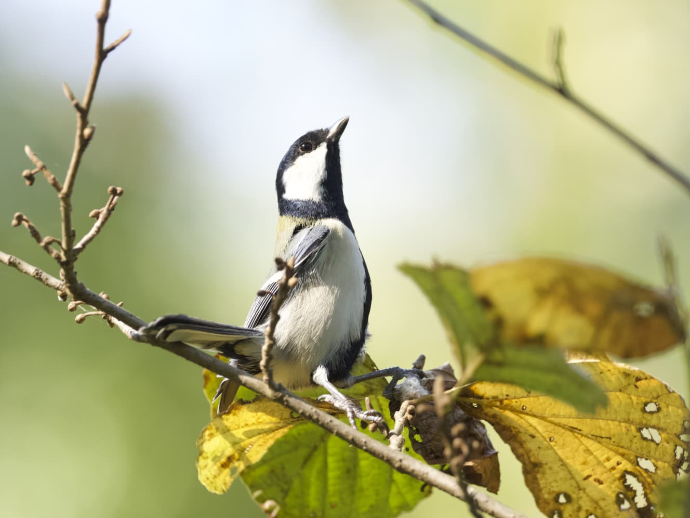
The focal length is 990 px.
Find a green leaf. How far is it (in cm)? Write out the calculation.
Position in the image: (542, 374)
Edge pixels: (485, 358), (606, 398)
Apparent size = √((606 − 485)² + (398 − 358)²) = 127 px
True size ≈ 4.8 cm
Distance = focal length × true size / apparent size = 990 × 4.8 / 127 = 37.4 cm
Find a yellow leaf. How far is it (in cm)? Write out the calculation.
Position in the image: (576, 307)
Edge pixels: (471, 282), (682, 330)
Apparent size = √((682 − 471)² + (330 − 282)²) = 216 px
True size ≈ 7.3 cm
Distance = focal length × true size / apparent size = 990 × 7.3 / 216 = 33.5 cm
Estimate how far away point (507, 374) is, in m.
0.38
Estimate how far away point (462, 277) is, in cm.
35.6
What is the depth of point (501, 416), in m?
0.48
